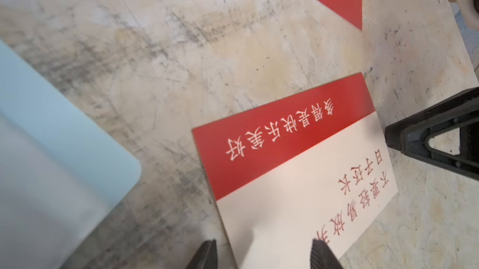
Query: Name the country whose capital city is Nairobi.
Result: Nairobi is the capital of Kenya.
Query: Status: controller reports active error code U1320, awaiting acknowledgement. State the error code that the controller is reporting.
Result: U1320
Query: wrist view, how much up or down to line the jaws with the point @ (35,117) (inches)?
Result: up: 2.2
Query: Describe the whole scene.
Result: A card with a red band and a white section, both printed with Chinese characters, rests on a worn-looking beige and grey surface. A pale blue and whitish object is partly visible on the left, and a bit of something red shows at the top. Dark gripper tips come in from the bottom, and a black piece with an opening sticks in from the right.
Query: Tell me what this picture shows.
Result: A red and white card printed with Chinese characters lies on a mottled, stone-like surface, with dark gripper parts at the edges of the view.
